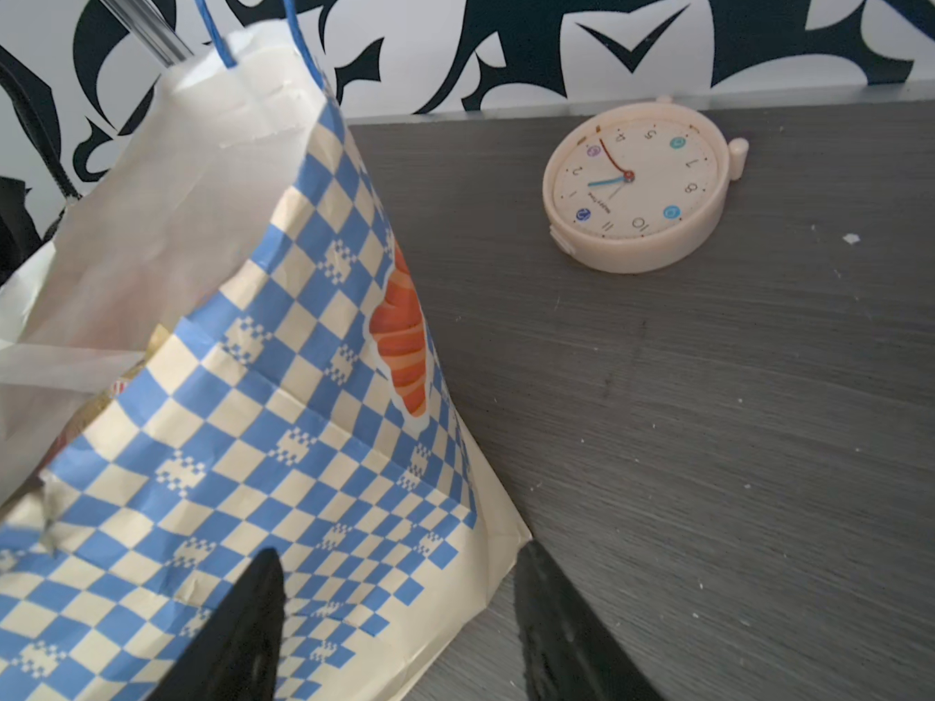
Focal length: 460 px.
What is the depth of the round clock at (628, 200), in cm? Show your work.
Physical span ≈ 13.2 cm
Edges: (595, 268), (676, 105)
Apparent span = √((676 - 595)² + (268 - 105)²) = 182 px
Depth = focal length × physical span / apparent span = 460 × 13.2 / 182 = 33.4 cm
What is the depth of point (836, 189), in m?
0.309
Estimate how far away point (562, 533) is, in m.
0.293
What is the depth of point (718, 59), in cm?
37.9
